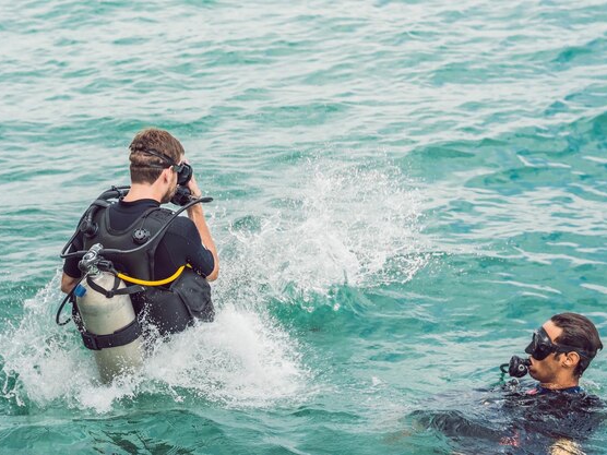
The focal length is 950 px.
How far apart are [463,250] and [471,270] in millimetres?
424

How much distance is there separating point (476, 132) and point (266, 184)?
10.5ft

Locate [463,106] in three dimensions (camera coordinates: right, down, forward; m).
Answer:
(2.35, -1.78, 13.92)

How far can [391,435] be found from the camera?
6.10 meters

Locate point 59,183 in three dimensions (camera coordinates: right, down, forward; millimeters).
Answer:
(-3011, -539, 11674)

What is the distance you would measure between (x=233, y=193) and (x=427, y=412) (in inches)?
213

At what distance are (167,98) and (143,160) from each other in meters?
9.07

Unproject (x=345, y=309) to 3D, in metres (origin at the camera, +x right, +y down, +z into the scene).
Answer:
(0.38, 0.73, 8.47)

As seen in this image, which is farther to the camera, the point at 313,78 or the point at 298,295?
the point at 313,78

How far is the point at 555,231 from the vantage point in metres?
9.99

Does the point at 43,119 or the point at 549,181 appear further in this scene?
the point at 43,119

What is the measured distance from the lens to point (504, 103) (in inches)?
546

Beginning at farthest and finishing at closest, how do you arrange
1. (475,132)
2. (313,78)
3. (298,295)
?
(313,78) → (475,132) → (298,295)

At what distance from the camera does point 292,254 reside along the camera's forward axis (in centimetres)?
908

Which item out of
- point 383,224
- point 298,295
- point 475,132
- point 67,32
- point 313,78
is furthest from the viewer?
point 67,32

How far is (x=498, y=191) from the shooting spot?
11144mm

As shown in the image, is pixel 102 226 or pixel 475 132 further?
pixel 475 132

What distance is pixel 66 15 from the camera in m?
20.0

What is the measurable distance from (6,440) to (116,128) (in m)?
8.27

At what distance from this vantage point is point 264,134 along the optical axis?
518 inches

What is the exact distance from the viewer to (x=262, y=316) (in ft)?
26.9

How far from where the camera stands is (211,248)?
254 inches

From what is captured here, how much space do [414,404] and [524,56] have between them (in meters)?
10.5
